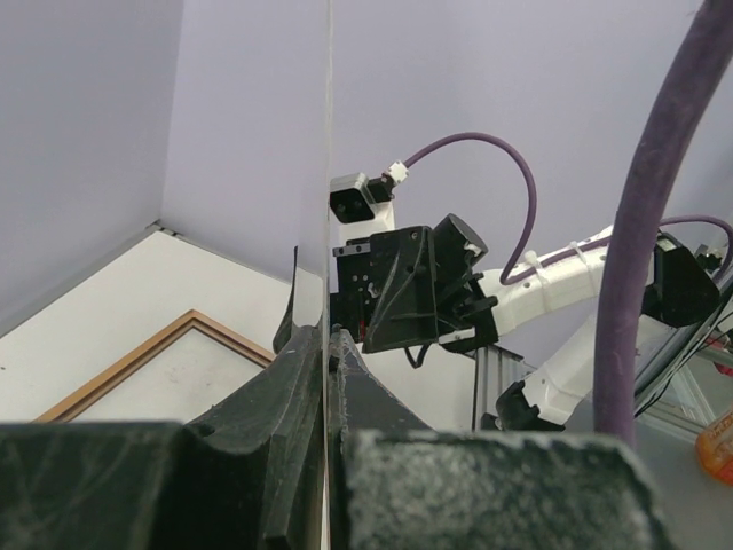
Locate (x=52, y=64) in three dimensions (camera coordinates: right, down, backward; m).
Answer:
(-0.411, -0.275, -0.626)

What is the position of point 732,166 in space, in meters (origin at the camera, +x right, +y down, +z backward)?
(0.587, -0.174, -0.818)

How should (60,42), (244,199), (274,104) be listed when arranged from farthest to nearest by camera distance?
(244,199)
(274,104)
(60,42)

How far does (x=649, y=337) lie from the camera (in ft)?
1.97

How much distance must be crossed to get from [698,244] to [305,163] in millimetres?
703

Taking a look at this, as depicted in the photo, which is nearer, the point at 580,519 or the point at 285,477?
the point at 580,519

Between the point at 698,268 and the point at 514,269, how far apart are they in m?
0.20

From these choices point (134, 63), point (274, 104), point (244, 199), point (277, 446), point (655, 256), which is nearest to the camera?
point (277, 446)

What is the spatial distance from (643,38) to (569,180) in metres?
0.23

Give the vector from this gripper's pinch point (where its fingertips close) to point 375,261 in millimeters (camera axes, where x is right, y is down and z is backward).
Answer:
(20, -31, -306)

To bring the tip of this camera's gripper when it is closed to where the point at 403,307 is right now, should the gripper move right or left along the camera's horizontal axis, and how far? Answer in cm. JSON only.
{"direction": "right", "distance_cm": 4.2}

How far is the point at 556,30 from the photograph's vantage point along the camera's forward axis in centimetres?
76.1

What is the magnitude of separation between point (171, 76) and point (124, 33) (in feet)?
0.55

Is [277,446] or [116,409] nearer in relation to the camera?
[277,446]

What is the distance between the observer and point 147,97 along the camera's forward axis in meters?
0.86

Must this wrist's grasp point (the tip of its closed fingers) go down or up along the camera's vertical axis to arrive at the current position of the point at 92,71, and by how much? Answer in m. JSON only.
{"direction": "up", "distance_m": 0.315}

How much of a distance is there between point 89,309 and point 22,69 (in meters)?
0.36

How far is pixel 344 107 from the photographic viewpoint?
0.88m

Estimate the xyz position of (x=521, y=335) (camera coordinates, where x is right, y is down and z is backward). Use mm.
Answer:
(312, 122, -1013)

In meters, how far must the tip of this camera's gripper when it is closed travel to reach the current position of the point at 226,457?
0.11

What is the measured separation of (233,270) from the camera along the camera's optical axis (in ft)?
3.21

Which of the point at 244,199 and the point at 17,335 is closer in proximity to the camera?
the point at 17,335

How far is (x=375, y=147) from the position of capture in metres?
0.90

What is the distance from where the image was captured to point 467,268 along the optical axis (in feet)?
1.64

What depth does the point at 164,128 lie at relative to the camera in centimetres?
95.3

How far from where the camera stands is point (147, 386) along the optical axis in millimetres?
688

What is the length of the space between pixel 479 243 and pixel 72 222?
660mm
